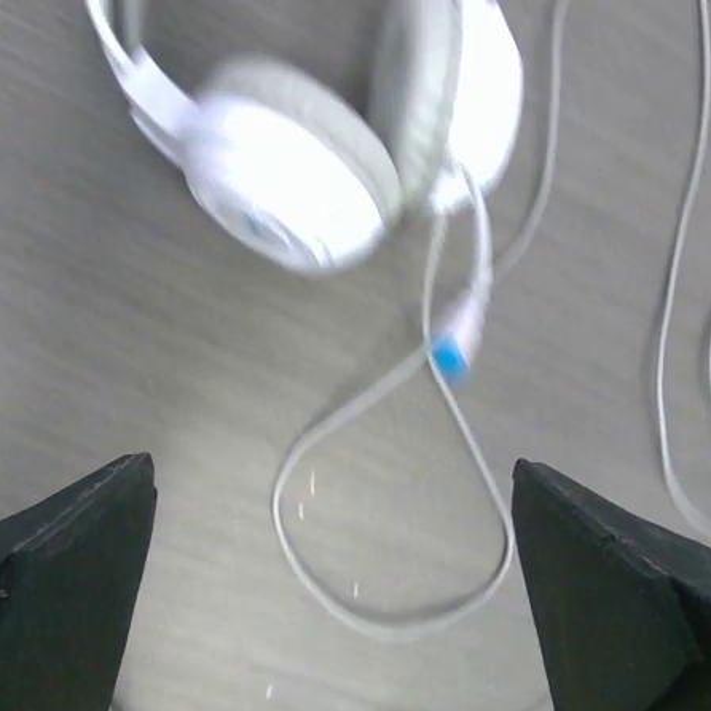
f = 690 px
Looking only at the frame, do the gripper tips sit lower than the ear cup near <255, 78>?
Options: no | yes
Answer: yes
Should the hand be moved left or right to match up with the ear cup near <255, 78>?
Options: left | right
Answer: left
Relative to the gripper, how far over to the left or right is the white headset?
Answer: left: 0.5 inches
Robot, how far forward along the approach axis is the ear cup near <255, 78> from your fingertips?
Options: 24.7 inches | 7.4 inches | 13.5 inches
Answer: 7.4 inches
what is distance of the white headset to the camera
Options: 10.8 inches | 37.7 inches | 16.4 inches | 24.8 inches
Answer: 10.8 inches
